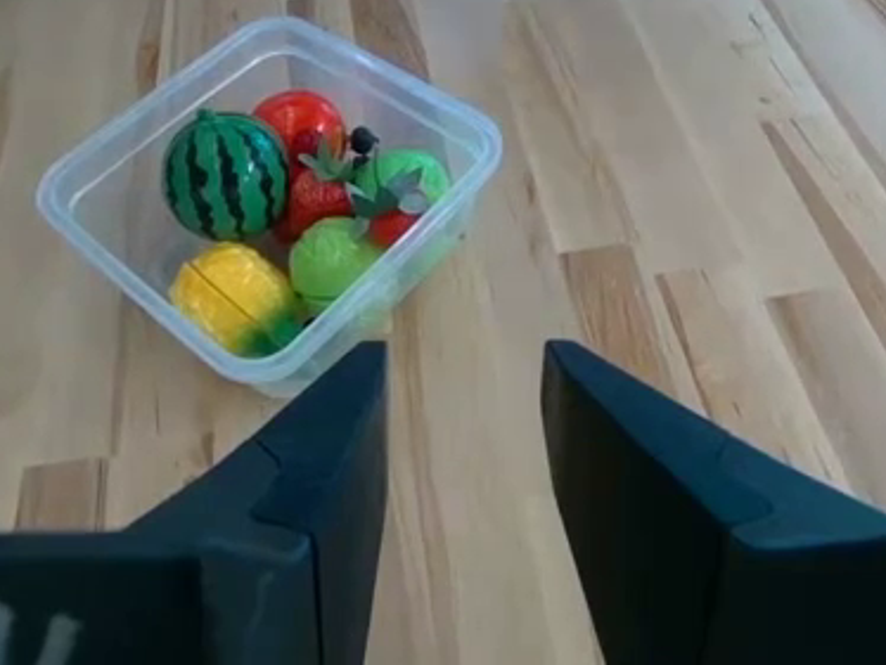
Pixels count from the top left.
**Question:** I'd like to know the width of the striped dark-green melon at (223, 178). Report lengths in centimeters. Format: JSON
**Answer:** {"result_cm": 5.8}

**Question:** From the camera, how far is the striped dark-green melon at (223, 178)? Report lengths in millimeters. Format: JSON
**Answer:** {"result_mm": 368}

